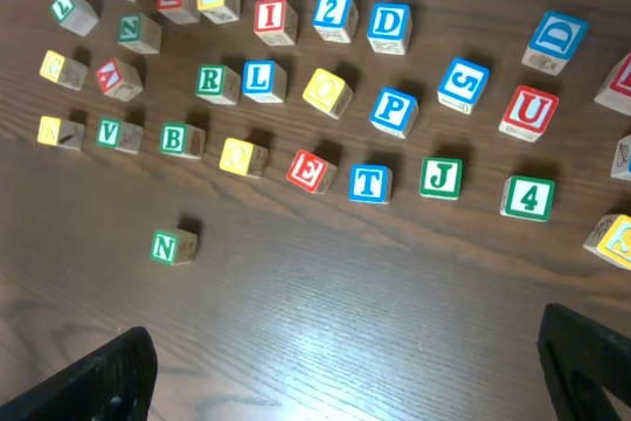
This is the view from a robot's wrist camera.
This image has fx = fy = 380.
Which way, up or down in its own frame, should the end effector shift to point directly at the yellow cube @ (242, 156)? To aim directly at the yellow cube @ (242, 156), the end effector must shift, in its own frame, down.
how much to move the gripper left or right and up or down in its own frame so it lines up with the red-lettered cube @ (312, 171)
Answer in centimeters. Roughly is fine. The alignment correction needed for the red-lettered cube @ (312, 171) in the tool frame is 2 cm to the left and 4 cm down.
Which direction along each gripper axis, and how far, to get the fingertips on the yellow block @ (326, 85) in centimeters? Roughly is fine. Estimate: 1 cm to the left, 3 cm up and 27 cm forward.
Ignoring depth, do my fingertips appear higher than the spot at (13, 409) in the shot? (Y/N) Y.
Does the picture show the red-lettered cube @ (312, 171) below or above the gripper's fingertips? In the picture, the red-lettered cube @ (312, 171) is above the gripper's fingertips.
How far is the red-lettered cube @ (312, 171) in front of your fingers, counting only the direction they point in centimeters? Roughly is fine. 24 cm ahead.
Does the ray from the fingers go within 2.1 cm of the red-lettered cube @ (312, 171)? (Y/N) N.
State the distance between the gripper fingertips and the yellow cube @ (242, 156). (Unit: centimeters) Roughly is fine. It's 28 cm.
